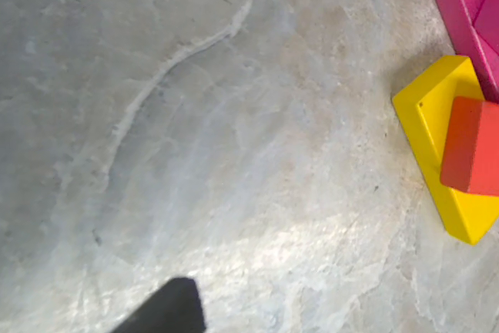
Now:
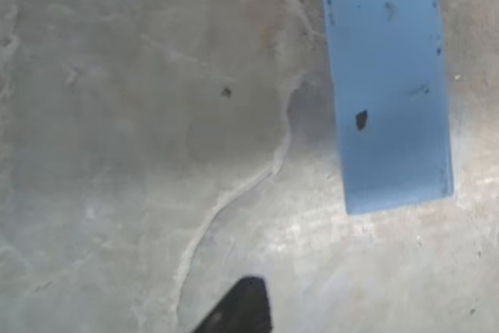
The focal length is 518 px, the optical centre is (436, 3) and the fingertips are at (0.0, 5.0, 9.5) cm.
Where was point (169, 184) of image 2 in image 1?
[127, 29]
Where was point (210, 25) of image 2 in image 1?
out of view
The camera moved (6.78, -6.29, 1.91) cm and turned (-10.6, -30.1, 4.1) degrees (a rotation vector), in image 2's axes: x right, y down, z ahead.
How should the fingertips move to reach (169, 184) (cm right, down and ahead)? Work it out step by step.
Same point in image 1: (127, 29)
Lens distortion: small
Without the rotation = (127, 29) rotated by (10.6, 30.1, -4.1) degrees = (428, -56)
Shift in x = 428 - 169 = 259 px
Pixels from centre = 428 - 436 = -8 px
Depth = (focal length × move right - pixels from centre × move ahead) / shift = (518 × 6.78 - (-8) × 1.91) / 259 = (3512.04 - (-15.28)) / 259 = 3527.32 / 259 = 13.6 cm
Right of the camera ≈ -7.0 cm
Down from the camera ≈ 4.4 cm
Offset = (right, down, depth) - fingertips = (-7.0, 4.4, 13.6) - (0.0, 5.0, 9.5) = (-7.0, -0.6, 4.1) cm
Between the fingers? no
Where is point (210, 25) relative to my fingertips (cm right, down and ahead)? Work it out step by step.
Same point in image 1: out of view, so can't triangulate
Estimated depth ≈ 13.3 cm
Right of the camera = (x - centre x) × depth / focal length = (210 - 436) × 13.3 / 518 = -5.8 cm
Down from the camera = (y - centre y) × depth / focal length = (25 - 3) × 13.3 / 518 = 0.6 cm
Offset = (right, down, depth) - fingertips = (-5.8, 0.6, 13.3) - (0.0, 5.0, 9.5) = (-5.8, -4.4, 3.8) cm
Between the fingers? no
